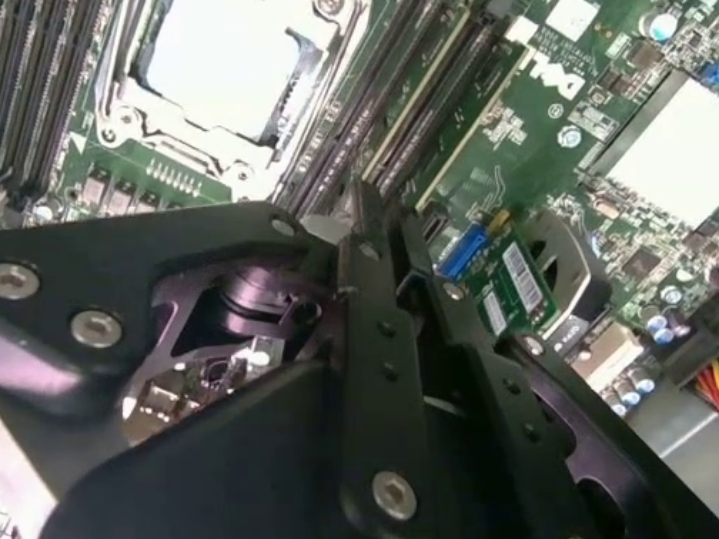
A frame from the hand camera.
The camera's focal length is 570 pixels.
What's the distance from my viewpoint to the green stick at <461, 110>, in mm?
187 millimeters
Camera distance of the spot at <460, 47>, in mm?
186 millimeters
Looking at this photo, is the spot at <26, 285> farther from the camera than the spot at <204, 168>? Reply YES or NO.
NO
Kindly provide the distance between the green stick at <461, 110> and the spot at <654, 29>. Use mm.
65 millimeters
Between the spot at <107, 151> and the spot at <622, 0>, which is further from where the shot was taken?
The spot at <107, 151>
Along the viewing direction, how far away is the spot at <654, 29>, in mm?
179 millimeters
What's the camera's distance to the spot at <398, 385>, in mm?
85 millimeters
